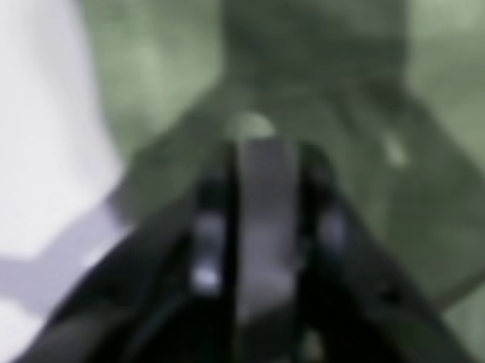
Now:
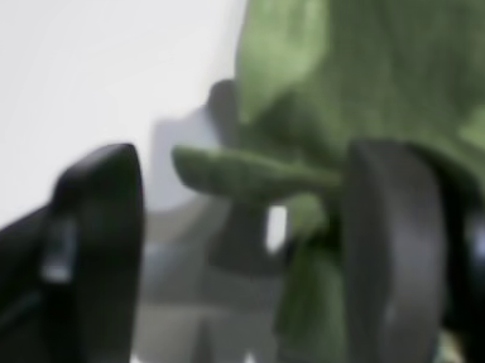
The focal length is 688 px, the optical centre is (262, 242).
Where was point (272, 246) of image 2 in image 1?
out of view
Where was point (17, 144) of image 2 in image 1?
out of view
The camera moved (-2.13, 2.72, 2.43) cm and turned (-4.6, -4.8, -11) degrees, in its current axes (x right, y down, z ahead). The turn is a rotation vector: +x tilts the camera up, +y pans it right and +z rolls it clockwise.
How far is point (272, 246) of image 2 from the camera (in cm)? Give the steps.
Match in image 1: out of view, so can't triangulate
Estimated depth ≈ 17.0 cm
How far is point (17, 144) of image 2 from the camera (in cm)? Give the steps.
Match in image 1: out of view, so can't triangulate
Estimated depth ≈ 20.1 cm
